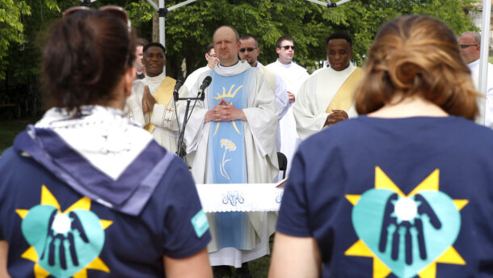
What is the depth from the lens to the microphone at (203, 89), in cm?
496.7
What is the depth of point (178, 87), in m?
5.027
